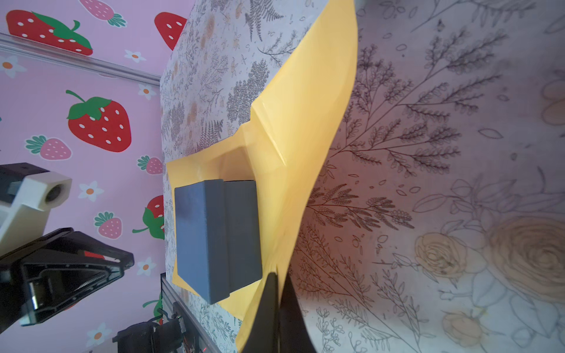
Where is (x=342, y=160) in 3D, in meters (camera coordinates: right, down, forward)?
(0.058, -0.011, 0.180)

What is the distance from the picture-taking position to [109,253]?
22.4 centimetres

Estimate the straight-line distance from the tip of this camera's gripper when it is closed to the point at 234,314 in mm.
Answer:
296

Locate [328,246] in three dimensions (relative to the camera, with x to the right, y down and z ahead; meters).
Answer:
(0.048, 0.066, 0.192)

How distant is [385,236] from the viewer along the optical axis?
6.00 inches

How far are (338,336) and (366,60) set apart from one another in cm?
23.0

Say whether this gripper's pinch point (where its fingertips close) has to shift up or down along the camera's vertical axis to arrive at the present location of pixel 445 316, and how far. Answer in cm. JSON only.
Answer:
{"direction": "down", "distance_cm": 3.4}

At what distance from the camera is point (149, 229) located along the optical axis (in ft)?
2.517

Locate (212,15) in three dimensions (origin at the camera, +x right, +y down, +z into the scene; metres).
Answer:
(-0.133, -0.294, 0.395)

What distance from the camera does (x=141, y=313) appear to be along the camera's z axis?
28.69 inches

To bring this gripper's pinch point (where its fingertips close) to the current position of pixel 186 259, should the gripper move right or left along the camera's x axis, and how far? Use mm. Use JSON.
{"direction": "left", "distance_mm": 132}

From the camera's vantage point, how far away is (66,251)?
0.220 m

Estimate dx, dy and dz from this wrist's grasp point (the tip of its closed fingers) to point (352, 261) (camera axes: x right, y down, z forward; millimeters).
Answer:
(64, 21, 78)

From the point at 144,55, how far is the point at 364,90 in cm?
82.0

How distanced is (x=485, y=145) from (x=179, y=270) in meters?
0.365

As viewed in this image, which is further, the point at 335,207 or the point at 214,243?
the point at 214,243

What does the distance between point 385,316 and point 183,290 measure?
1.882 feet

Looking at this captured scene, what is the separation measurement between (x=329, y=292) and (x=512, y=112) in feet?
0.586

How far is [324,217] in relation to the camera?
0.640ft

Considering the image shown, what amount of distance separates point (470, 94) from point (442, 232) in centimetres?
8.0

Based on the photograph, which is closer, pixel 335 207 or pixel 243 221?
pixel 335 207

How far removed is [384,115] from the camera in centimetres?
15.2

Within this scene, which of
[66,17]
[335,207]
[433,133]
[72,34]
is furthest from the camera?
[72,34]

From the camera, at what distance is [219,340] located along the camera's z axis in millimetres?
380

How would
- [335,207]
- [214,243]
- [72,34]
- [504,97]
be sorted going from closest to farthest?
[504,97] < [335,207] < [214,243] < [72,34]

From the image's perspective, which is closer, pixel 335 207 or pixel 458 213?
pixel 458 213

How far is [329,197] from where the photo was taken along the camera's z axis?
0.191 metres
